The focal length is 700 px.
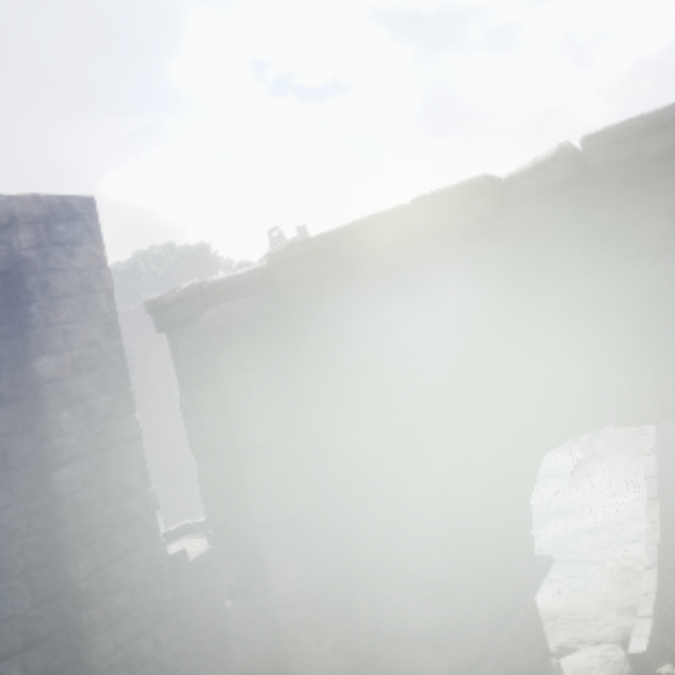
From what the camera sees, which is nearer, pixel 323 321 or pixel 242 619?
pixel 323 321

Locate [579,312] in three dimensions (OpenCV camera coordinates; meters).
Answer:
(1.74, -0.19, 4.84)

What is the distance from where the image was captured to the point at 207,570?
1144 centimetres

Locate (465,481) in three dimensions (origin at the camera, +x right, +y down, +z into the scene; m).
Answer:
(1.00, 1.06, 5.40)

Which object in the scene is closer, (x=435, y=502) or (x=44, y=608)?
(x=435, y=502)

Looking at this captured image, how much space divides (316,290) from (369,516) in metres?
1.89

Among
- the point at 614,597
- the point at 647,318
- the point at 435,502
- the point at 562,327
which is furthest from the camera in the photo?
the point at 614,597

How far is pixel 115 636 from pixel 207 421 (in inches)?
183

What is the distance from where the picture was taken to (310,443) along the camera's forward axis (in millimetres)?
6117

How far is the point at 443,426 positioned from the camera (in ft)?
17.8

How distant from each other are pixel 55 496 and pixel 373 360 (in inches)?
225

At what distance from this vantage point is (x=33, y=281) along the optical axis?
32.1ft

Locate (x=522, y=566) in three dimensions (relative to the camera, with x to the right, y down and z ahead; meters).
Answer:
(1.94, 2.32, 7.37)

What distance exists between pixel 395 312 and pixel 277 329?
3.73 feet

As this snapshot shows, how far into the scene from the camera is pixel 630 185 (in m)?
4.56

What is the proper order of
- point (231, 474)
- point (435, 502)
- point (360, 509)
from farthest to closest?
point (231, 474)
point (360, 509)
point (435, 502)

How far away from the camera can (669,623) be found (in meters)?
13.2

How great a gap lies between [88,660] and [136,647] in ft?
2.08

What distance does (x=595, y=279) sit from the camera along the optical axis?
15.6 ft

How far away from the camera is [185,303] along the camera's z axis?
660 centimetres

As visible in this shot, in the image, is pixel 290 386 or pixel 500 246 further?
pixel 290 386

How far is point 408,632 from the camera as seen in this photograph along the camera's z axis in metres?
5.79

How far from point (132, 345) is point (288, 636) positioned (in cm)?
4363
